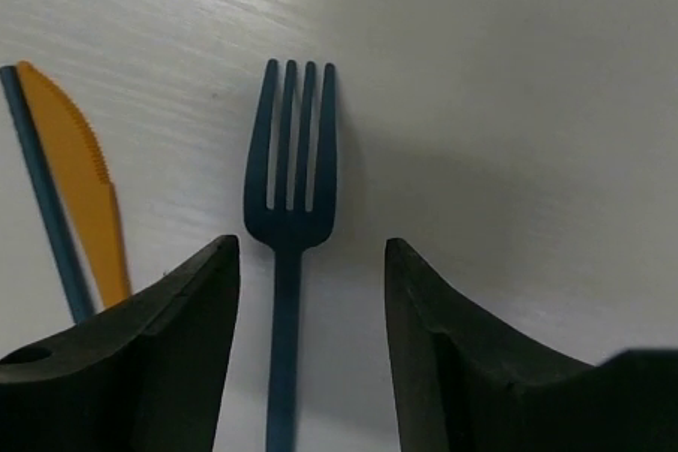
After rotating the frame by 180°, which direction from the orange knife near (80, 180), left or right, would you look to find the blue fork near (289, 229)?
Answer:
left
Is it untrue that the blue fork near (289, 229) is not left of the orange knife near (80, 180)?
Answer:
no
